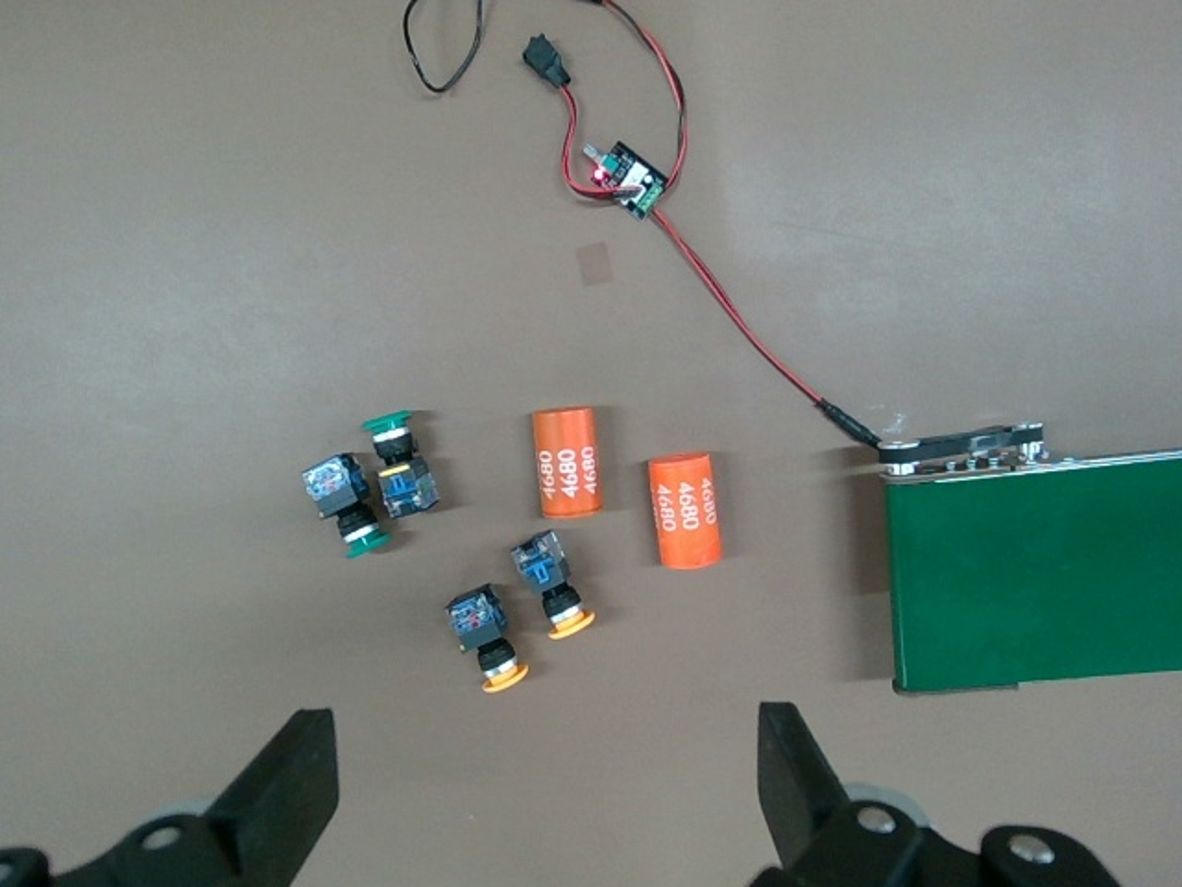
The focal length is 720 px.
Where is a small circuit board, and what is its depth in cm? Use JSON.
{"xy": [621, 167], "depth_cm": 52.4}
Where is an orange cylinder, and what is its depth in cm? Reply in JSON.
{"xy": [678, 479], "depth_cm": 51.7}
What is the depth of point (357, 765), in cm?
60.9
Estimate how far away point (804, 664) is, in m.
0.57
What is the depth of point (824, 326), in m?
0.54
